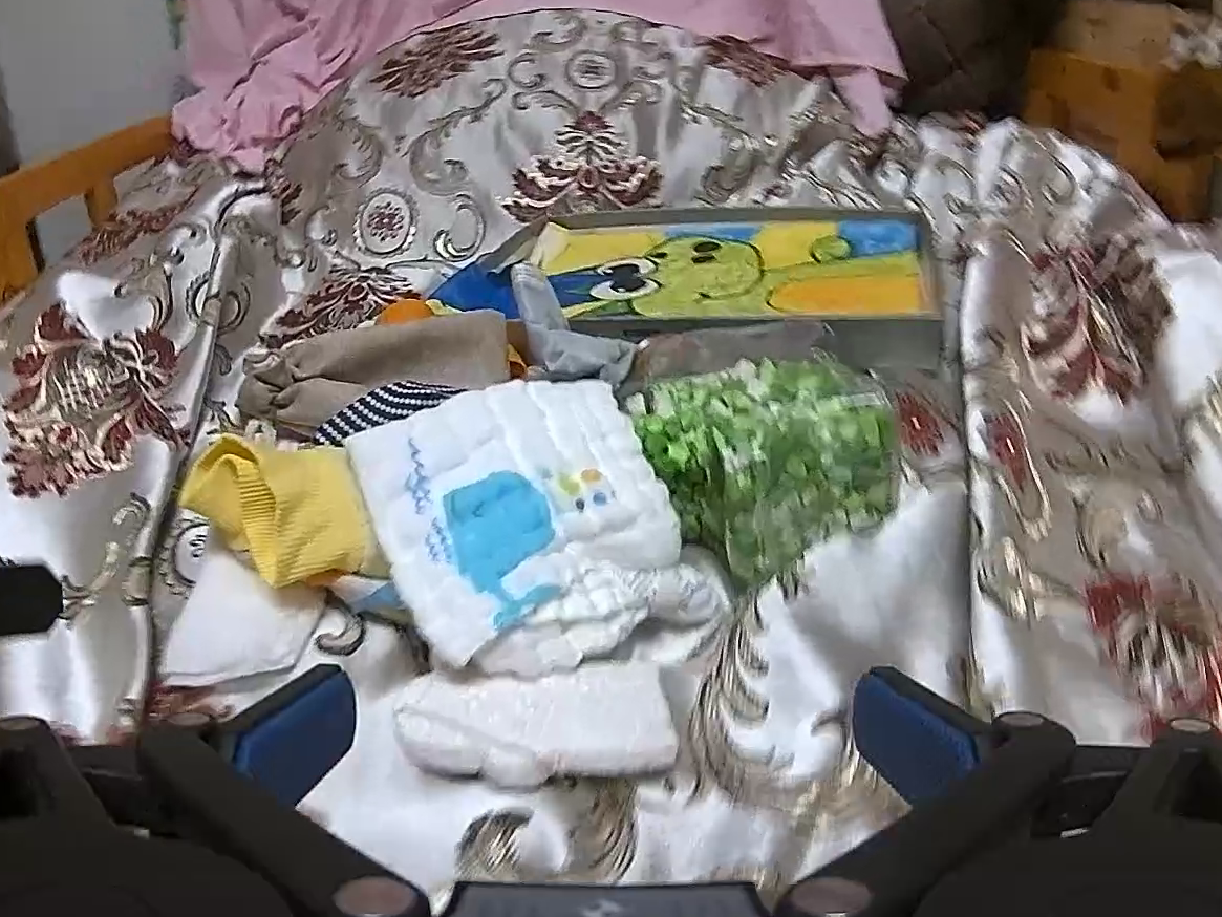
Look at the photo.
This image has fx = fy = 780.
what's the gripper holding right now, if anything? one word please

nothing

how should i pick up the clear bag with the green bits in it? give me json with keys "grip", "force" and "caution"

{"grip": "pinch a loose fold of the bag", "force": "gentle", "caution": "don't tear the plastic or spill the green pieces"}

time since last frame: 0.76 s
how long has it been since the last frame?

it's been 0.76 s since the last frame.

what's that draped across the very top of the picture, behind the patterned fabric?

a pink cloth

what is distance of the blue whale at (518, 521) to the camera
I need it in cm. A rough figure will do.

It's about 29 centimetres away.

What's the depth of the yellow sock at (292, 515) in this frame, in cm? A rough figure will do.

I'd say 27 centimetres.

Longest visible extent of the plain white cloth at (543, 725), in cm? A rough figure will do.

I'd put the plain white cloth at (543, 725) at 10 centimetres.

